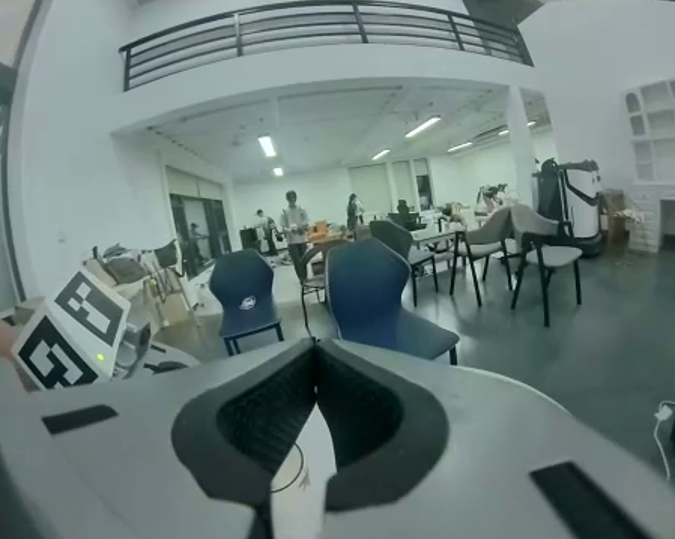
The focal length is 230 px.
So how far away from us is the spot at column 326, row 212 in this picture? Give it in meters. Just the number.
6.33

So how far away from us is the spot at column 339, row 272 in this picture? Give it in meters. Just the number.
1.16

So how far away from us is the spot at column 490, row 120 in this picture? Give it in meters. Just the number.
4.90

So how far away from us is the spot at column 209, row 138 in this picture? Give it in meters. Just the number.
3.44

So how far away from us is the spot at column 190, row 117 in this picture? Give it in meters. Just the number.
2.50

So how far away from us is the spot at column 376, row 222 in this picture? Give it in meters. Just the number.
2.17

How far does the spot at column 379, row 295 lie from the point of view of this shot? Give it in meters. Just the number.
1.25

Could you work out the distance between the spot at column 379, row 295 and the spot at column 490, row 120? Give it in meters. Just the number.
6.89

